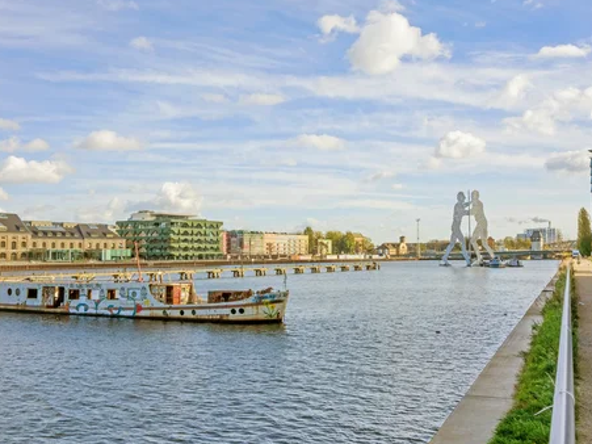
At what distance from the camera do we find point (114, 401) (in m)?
23.6

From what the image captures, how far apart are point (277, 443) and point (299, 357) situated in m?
14.1

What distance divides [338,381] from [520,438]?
15.1m

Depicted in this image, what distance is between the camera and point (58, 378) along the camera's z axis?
28.2 m

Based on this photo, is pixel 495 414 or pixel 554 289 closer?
pixel 495 414

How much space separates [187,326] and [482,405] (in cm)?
3607

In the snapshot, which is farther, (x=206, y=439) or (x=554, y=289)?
(x=554, y=289)

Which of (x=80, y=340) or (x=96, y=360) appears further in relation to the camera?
(x=80, y=340)

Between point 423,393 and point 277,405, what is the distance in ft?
18.3

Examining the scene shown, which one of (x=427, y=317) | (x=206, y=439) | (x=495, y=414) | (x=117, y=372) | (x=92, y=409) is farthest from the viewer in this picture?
(x=427, y=317)

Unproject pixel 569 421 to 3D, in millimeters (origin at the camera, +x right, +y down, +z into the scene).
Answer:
(3576, 2604, 7932)

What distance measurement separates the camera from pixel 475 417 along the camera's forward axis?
43.5 ft

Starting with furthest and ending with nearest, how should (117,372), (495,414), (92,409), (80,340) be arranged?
(80,340), (117,372), (92,409), (495,414)

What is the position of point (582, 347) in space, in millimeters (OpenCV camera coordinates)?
(9704, 4250, 20524)

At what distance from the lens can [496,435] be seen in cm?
1138

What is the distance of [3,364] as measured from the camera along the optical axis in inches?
1273

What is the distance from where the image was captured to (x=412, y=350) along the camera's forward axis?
32.8 meters

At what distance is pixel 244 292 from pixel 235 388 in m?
25.3

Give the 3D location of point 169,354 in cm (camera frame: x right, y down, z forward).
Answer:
(-720, 755, 3487)

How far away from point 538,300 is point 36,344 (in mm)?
33929

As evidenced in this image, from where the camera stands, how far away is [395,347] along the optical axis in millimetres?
33900

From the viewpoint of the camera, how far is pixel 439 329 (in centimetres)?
4120

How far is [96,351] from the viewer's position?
36386 millimetres
